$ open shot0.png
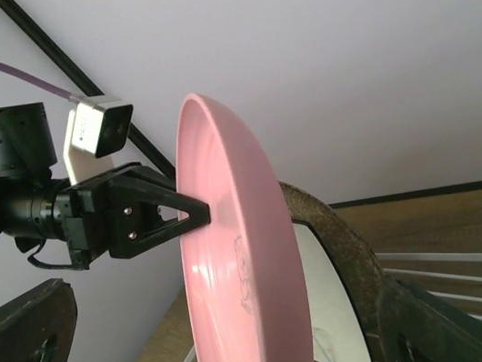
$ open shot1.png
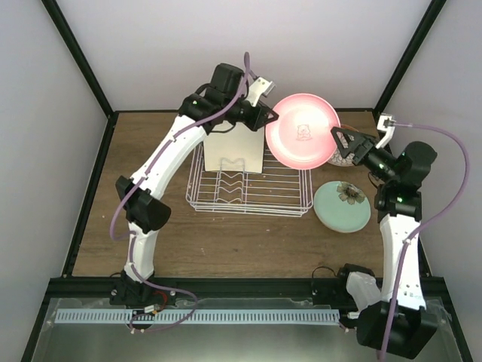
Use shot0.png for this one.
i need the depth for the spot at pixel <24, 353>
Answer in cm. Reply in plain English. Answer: Its depth is about 7.1 cm.
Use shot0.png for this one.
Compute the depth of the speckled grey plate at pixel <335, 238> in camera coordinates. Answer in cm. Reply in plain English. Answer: Maybe 39.8 cm.
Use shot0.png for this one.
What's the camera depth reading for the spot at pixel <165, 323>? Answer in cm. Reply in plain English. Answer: 87.8 cm, roughly.
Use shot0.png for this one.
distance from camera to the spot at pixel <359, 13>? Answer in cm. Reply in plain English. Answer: I'd say 49.3 cm.
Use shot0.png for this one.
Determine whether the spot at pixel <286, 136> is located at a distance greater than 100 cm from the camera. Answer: no
